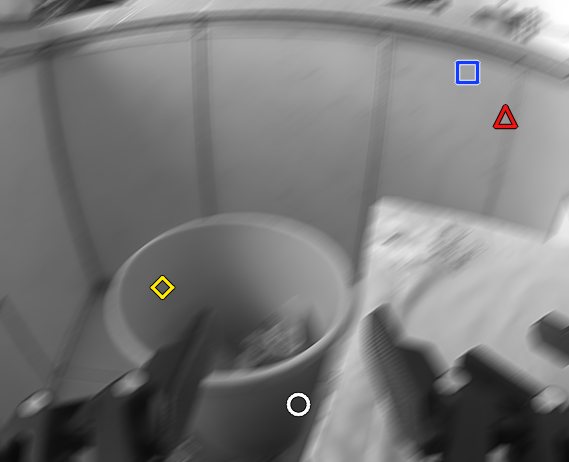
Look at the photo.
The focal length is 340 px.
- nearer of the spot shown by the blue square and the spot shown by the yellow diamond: The spot shown by the yellow diamond.
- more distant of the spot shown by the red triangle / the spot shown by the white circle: The spot shown by the red triangle.
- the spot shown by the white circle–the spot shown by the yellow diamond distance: 19.6 centimetres.
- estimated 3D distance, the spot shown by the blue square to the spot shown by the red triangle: 17.7 centimetres.
